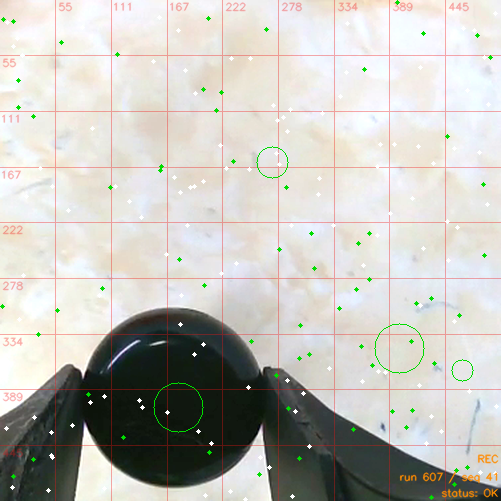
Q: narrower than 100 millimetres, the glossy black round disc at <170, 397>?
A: Yep
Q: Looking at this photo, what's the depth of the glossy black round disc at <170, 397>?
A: 131 millimetres
